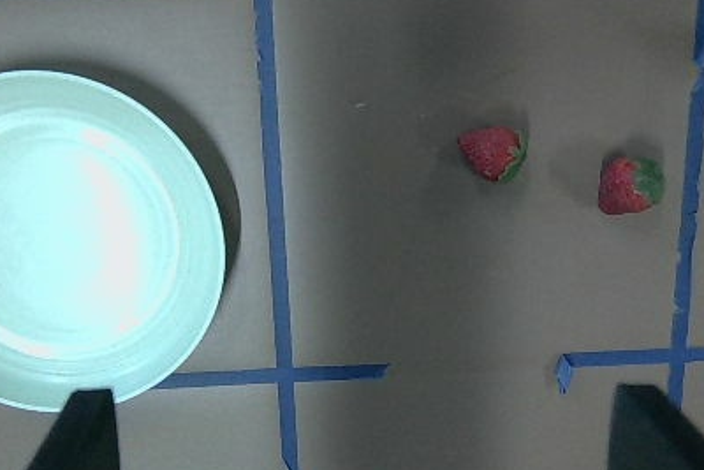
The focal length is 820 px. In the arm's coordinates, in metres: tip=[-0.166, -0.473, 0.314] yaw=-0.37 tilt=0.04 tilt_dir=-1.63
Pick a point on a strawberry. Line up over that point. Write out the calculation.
Strawberry: at (493, 152)
Spot straight below the gripper: (329, 144)
Error right in the picture ≈ 0.087 m
Error up in the picture ≈ -0.001 m
Picture right, in the arm's axes = (cos(yaw), sin(yaw)) = (cos(-0.37), sin(-0.37)) = (0.932, -0.362)
Picture up, in the arm's axes = (-sin(yaw), cos(yaw)) = (0.362, 0.932)
Move = error right × picture right + error up × picture up = 0.087 × (0.932, -0.362) + (-0.001) × (0.362, 0.932) = (0.081, -0.032) m
Target = tip + move = (-0.166, -0.473) + (0.081, -0.032) = (-0.085, -0.505) m
Distance to move = √(0.081² + (-0.032)²) = 0.087 m
Lined up already (within 0.02 m)? 0.087 ≥ 0.02, so no
